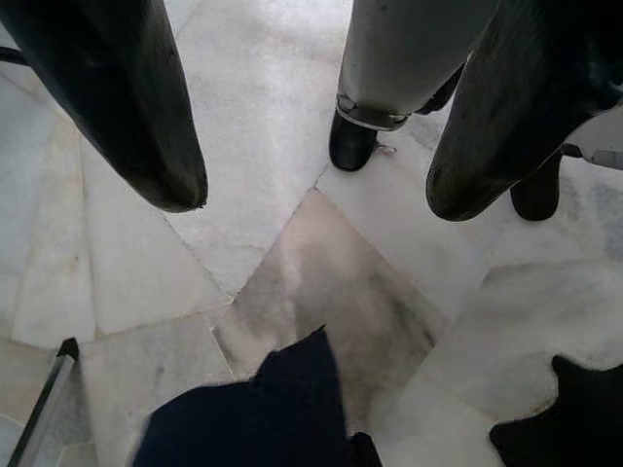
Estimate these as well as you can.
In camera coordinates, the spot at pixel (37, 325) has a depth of 65.3 cm.
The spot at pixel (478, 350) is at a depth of 60.9 cm.
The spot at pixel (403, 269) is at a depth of 60.9 cm.
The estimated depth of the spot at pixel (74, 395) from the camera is 65.2 cm.
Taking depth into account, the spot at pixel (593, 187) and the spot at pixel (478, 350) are 30.6 cm apart.
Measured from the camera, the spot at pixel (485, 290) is 60.3 cm away.
